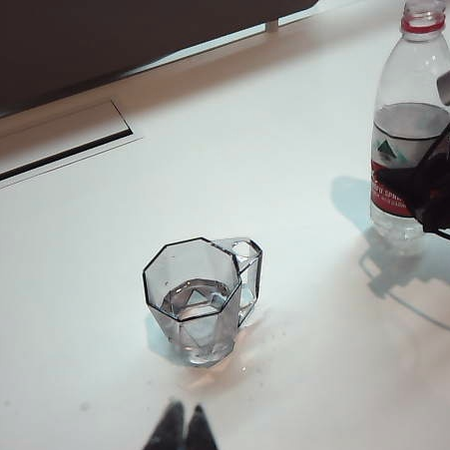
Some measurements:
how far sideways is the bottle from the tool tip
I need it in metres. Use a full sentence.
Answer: Compared with the fingertips, the bottle sits off to the side by 0.156 metres right.
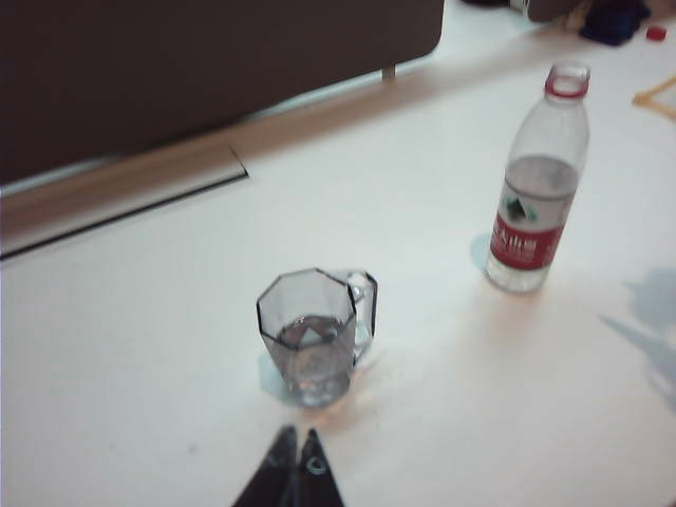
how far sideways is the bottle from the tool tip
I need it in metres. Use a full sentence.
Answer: Compared with the fingertips, the bottle sits off to the side by 0.172 metres right.
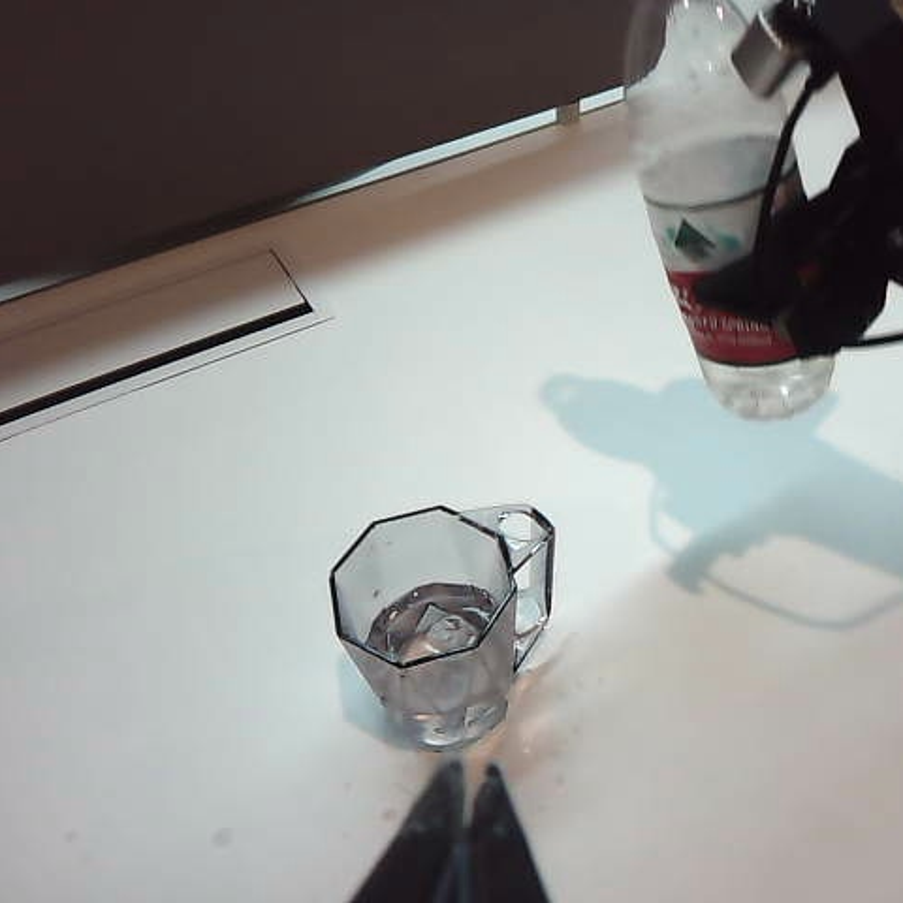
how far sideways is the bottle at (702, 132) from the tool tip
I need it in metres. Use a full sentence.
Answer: Compared with the fingertips, the bottle at (702, 132) sits off to the side by 0.065 metres right.
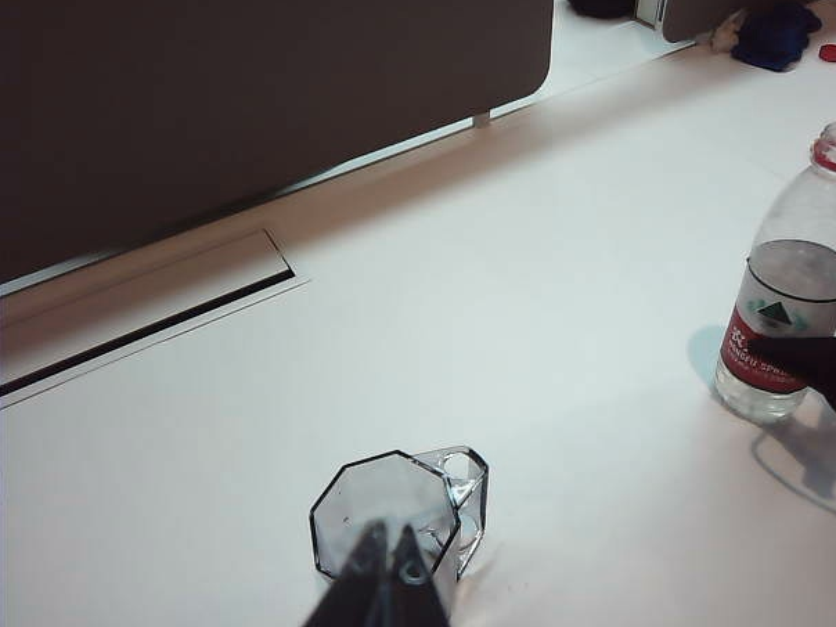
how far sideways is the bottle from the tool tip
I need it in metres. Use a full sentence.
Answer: Compared with the fingertips, the bottle sits off to the side by 0.217 metres right.
